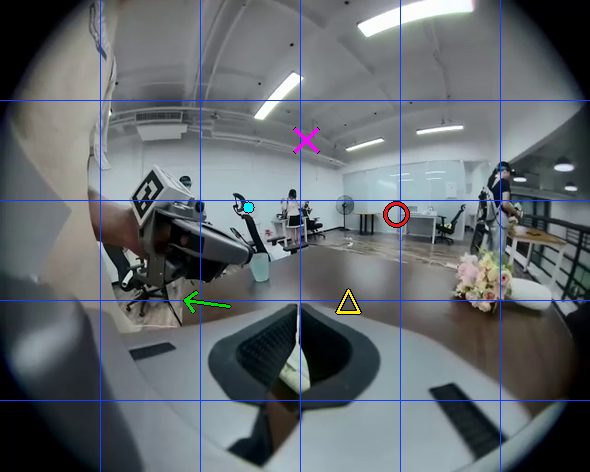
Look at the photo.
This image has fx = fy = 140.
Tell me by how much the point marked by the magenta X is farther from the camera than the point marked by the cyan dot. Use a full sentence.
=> The depth gap between the point marked by the cyan dot and the farther point marked by the magenta X is 0.59 m.
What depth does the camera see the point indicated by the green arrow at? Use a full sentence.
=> The distance between the lens and the point indicated by the green arrow is 0.39 m.
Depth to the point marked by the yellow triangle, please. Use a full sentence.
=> The point marked by the yellow triangle has a depth from the camera of 0.37 m.
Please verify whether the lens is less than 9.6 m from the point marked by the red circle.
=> yes
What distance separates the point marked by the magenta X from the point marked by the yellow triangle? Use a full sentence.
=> Going straight from the point marked by the magenta X to the point marked by the yellow triangle covers 4.91 m.
